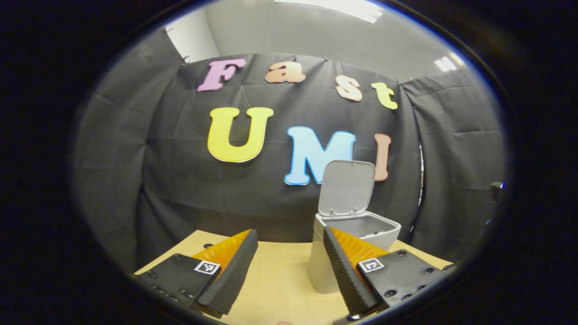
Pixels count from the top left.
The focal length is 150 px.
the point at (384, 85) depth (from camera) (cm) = 71.0
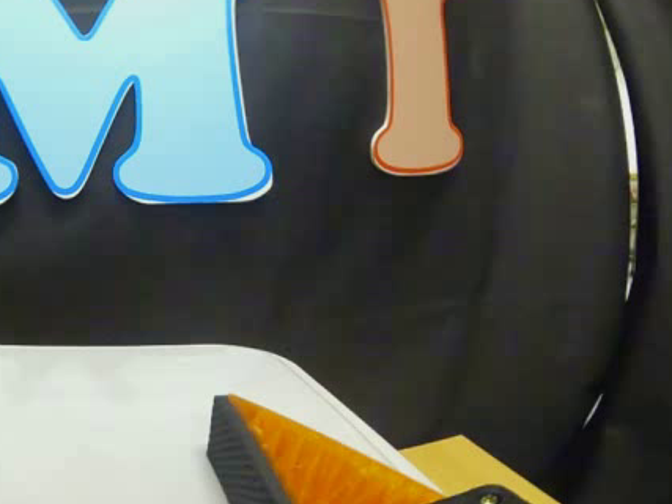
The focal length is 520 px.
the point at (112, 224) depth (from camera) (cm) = 40.6
